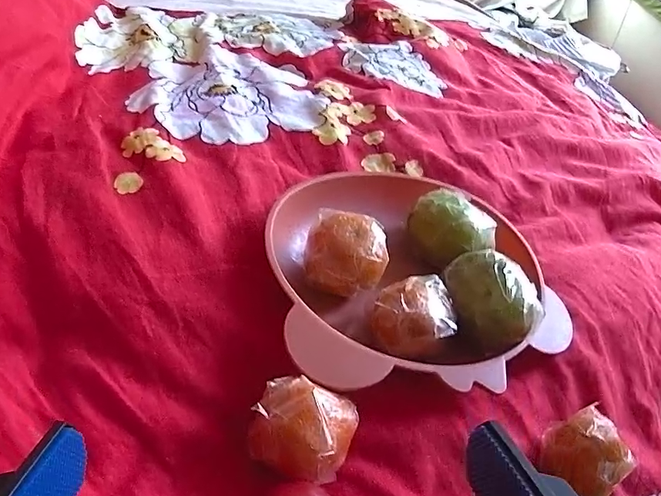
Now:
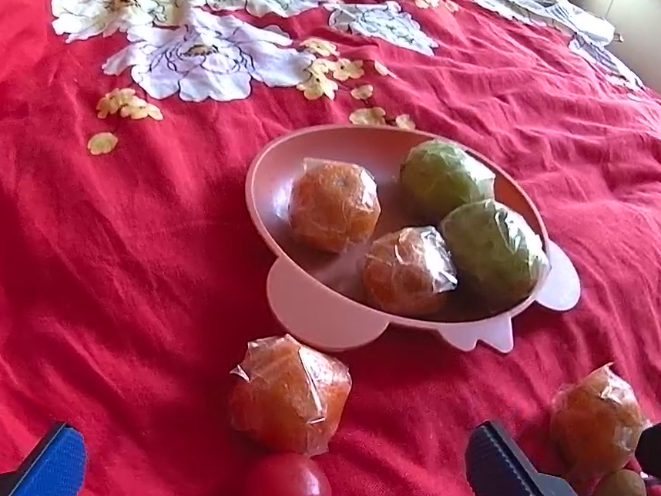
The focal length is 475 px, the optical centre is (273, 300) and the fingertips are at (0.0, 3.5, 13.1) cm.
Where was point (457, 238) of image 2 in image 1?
[458, 286]
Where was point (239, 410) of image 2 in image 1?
[257, 442]
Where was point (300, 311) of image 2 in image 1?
[313, 353]
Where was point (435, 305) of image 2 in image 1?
[436, 348]
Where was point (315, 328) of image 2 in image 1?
[327, 369]
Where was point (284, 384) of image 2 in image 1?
[298, 420]
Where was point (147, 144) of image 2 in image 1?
[171, 187]
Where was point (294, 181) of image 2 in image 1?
[310, 230]
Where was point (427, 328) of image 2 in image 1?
[428, 371]
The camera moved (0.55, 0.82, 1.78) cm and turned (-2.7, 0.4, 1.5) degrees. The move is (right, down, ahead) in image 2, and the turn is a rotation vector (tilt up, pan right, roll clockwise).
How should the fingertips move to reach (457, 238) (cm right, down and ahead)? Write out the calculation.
In image 1: (458, 286)
Lens distortion: too large to triangulate
Depth by eye ≈ 19.6 cm
Right of the camera ≈ 8.1 cm
Down from the camera ≈ -2.7 cm
Offset = (right, down, depth) − fingertips = (8.1, -2.7, 19.6) − (0.0, 3.5, 13.1) = (8.1, -6.2, 6.5) cm
If I closed now, would that point be between the fingertips? no
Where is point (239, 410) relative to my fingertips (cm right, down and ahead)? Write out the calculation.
In image 1: (257, 442)
Lens distortion: small
Corrected for the turn = (257, 442) rotated by (2.7, -0.4, -1.5) degrees = (257, 418)
Disparity in x = 257 − 239 = 18 px
Pixels from centre = 257 − 273 = -16 px
Depth = (focal length × move right − pixels from centre × move ahead) ÷ disparity = (475 × 0.55 − (-16) × 1.78) ÷ 18 = (261.25 − (-28.48)) ÷ 18 = 289.73 ÷ 18 = 16.1 cm
Right of the camera = (x − centre x) × depth ÷ focal length = (239 − 273) × 16.1 ÷ 475 = -1.2 cm
Down from the camera = (y − centre y) × depth ÷ focal length = (410 − 300) × 16.1 ÷ 475 = 3.7 cm
Offset = (right, down, depth) − fingertips = (-1.2, 3.7, 16.1) − (0.0, 3.5, 13.1) = (-1.2, 0.2, 3.0) cm
If I closed now, would that point be between the fingertips? no
